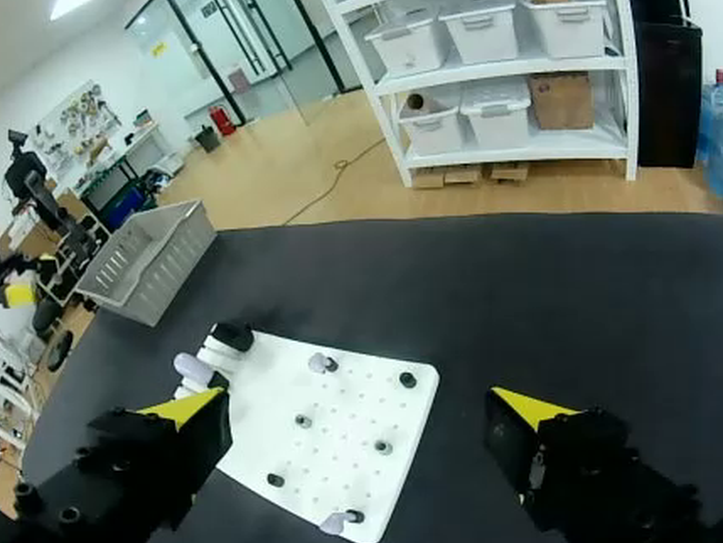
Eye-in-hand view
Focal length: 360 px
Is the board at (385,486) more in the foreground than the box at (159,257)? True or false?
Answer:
true
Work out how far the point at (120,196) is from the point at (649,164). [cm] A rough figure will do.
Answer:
Roughly 480 centimeters in a straight line.
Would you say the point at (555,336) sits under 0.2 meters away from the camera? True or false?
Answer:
false
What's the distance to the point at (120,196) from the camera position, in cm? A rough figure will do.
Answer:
347 centimeters, roughly.
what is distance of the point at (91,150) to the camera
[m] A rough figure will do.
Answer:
Maybe 3.31 meters.
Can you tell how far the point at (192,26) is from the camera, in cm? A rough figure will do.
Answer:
Somewhere near 330 centimeters.
